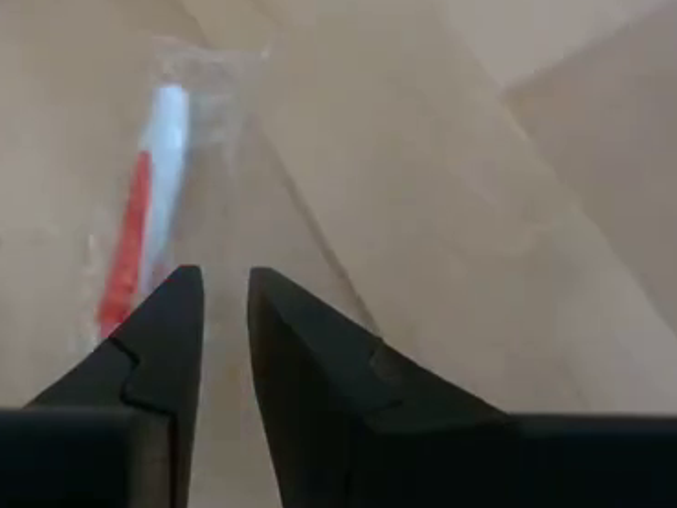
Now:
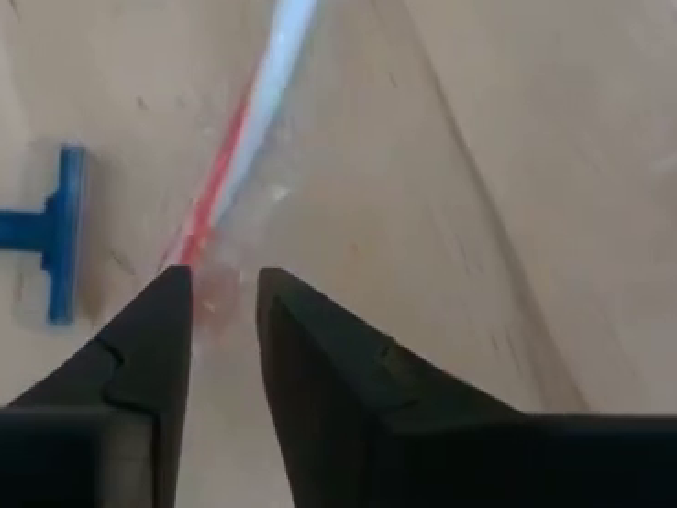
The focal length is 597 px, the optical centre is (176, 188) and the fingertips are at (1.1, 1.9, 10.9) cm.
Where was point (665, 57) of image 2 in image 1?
[501, 141]
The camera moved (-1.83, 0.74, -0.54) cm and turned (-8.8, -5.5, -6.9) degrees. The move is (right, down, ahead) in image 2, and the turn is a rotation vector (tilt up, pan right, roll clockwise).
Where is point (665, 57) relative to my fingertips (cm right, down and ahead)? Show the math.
Same point in image 1: (501, 141)
Lens distortion: small
With the camera's turn undone = (501, 141) rotated by (8.8, 5.5, 6.9) degrees = (597, 88)
Parallax in x = 597 - 665 = -68 px
Pixels from centre = 597 - 176 = 421 px
Depth = (focal length × move right - pixels from centre × move ahead) / parallax = (597 × (-1.83) - 421 × (-0.54)) / (-68) = (-1092.51 - (-227.34)) / (-68) = -865.17 / (-68) = 12.7 cm
Right of the camera = (x - centre x) × depth / focal length = (665 - 176) × 12.7 / 597 = 10.4 cm
Down from the camera = (y - centre y) × depth / focal length = (57 - 188) × 12.7 / 597 = -2.8 cm
From the fingertips = (right, down, depth) - fingertips = (10.4, -2.8, 12.7) - (1.1, 1.9, 10.9) = (9.3, -4.7, 1.8) cm
Between the fingers? no
